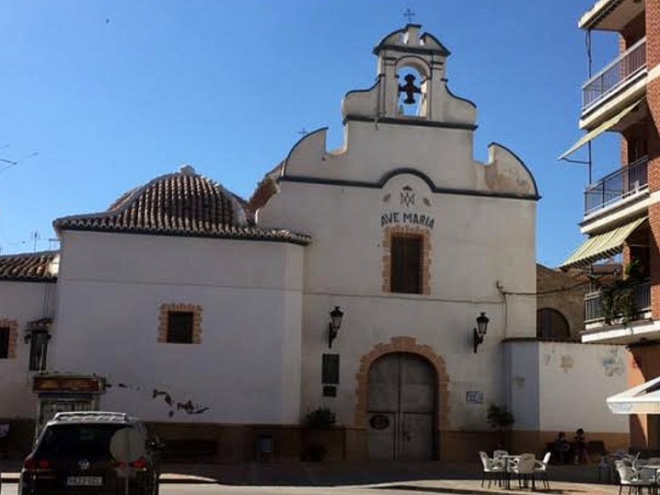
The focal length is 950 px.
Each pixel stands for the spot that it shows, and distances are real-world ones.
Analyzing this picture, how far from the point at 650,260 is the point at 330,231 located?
10098 millimetres

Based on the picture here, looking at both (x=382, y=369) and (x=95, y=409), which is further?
(x=382, y=369)

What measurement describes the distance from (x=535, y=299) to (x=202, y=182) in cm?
1135

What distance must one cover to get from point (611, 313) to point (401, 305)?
297 inches

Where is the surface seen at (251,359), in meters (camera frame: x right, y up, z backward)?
(-2.26, -3.23, -27.38)

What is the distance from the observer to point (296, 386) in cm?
2773

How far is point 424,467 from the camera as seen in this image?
26497 mm

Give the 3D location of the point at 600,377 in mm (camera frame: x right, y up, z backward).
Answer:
(8352, -4020, -29190)

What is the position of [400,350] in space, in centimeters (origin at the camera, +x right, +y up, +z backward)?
(217, -315, -2906)

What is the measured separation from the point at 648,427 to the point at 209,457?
11929 millimetres

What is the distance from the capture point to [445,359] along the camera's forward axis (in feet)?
96.2

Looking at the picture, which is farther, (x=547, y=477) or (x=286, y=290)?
(x=286, y=290)

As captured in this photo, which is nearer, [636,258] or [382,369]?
[636,258]

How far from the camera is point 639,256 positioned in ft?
79.0

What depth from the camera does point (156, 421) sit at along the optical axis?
26896mm

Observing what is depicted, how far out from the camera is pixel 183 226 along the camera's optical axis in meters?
27.7

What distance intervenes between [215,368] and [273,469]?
367cm

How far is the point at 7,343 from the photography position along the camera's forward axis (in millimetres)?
27976

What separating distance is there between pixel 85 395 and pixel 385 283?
991cm

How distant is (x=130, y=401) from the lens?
2685 cm

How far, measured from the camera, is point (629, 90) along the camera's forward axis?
921 inches
